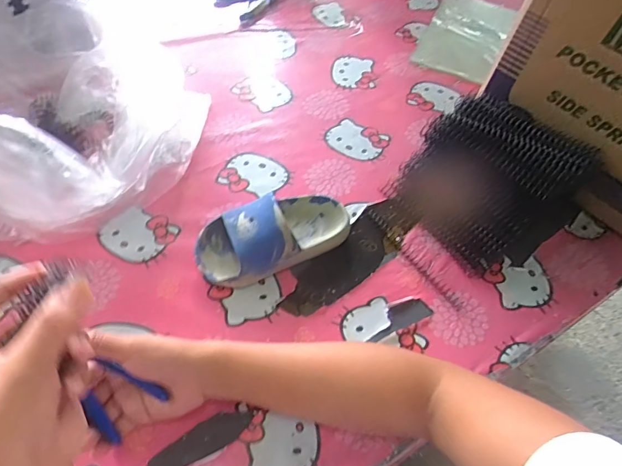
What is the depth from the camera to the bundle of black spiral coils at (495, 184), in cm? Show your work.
Edge pixels: (553, 129), (459, 262)
True span parallel to the image plane ≈ 18.9 cm
Span in pixels = √((553 - 459)² + (262 - 129)²) = 163 px
Focal length ≈ 410 px
Depth = focal length · true span / span in pixels = 410 · 18.9 / 163 = 47.5 cm
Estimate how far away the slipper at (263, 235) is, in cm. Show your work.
Edge pixels: (198, 267), (342, 205)
True span parallel to the image plane ≈ 17.1 cm
Span in pixels = √((342 - 198)² + (267 - 205)²) = 157 px
Depth = focal length · true span / span in pixels = 410 · 17.1 / 157 = 44.7 cm
